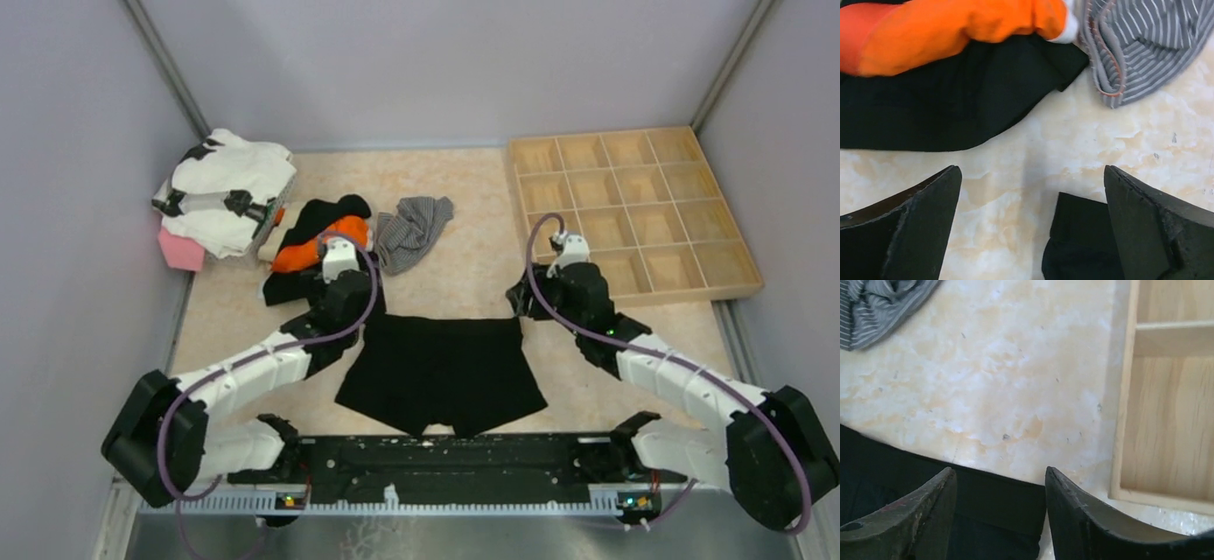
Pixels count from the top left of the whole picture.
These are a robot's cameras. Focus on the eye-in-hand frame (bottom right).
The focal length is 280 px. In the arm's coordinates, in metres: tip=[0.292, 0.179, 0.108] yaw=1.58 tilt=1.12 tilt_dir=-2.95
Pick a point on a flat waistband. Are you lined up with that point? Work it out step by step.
Flat waistband: at (999, 503)
Where the gripper would land, going straight down: (1042, 482)
Gap right in the image: about -0.039 m
Gap up in the image: about -0.018 m
Image right, in the arm's axes = (cos(yaw), sin(yaw)) = (cos(1.58), sin(1.58)) = (-0.009, 1.000)
Image up, in the arm's axes = (-sin(yaw), cos(yaw)) = (-1.000, -0.009)
Move = gap right * image right + gap up * image up = -0.039 * (-0.009, 1.000) + (-0.018) * (-1.000, -0.009) = (0.018, -0.039) m
Goal = tip + move = (0.292, 0.179) + (0.018, -0.039) = (0.310, 0.140) m
Distance to move = sqrt(0.018^2 + (-0.039)^2) = 0.043 m
Lined up (within 0.02 m)? 0.043 >= 0.02, so no
